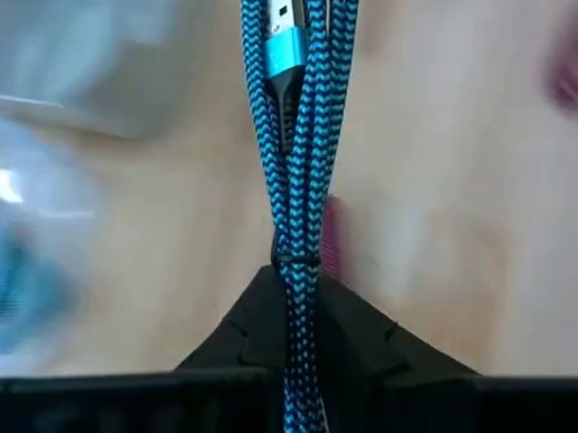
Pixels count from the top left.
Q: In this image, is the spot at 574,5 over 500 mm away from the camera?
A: nope
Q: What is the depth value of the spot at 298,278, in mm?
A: around 99 mm
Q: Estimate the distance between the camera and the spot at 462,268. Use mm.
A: around 237 mm
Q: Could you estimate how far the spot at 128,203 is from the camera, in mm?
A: around 268 mm
